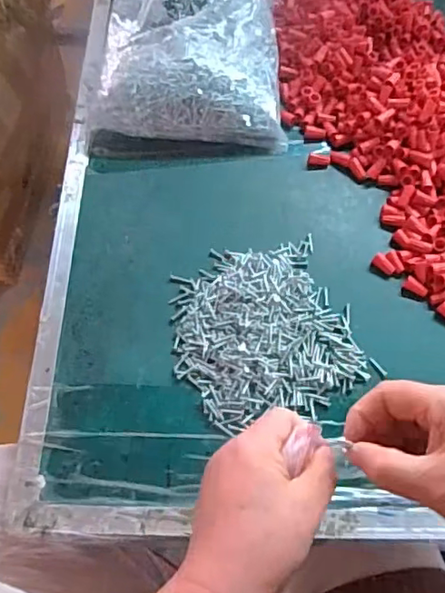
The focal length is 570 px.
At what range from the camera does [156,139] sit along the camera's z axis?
0.604 m

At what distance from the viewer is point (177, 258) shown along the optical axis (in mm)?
540

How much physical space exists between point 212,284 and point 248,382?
0.319 feet

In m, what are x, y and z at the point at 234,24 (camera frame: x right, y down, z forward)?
(0.014, -0.296, 0.610)

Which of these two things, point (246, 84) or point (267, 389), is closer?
point (267, 389)

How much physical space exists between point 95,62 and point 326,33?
10.47 inches

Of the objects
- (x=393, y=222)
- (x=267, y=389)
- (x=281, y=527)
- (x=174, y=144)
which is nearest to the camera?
(x=281, y=527)

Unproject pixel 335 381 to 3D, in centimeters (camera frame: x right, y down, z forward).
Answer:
(9.6, 7.2, 48.0)

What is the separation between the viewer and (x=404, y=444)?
1.080 feet

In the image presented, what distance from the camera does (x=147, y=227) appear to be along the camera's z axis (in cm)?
55.7

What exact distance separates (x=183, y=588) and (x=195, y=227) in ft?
1.103

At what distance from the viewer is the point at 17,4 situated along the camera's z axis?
4.035 feet

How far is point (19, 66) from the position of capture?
1.229 m

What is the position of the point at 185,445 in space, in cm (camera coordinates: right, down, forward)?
(-3.0, 12.0, 45.9)

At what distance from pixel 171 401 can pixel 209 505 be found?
147 mm

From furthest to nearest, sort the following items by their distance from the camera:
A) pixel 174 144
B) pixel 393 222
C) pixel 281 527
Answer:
pixel 174 144 > pixel 393 222 > pixel 281 527

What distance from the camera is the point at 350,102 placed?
611 millimetres

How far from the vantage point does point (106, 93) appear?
58.5cm

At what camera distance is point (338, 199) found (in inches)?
22.66

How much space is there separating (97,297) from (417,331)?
29.2cm

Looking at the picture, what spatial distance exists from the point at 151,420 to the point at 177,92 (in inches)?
12.90

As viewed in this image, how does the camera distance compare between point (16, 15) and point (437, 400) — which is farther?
point (16, 15)

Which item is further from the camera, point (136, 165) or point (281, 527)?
point (136, 165)
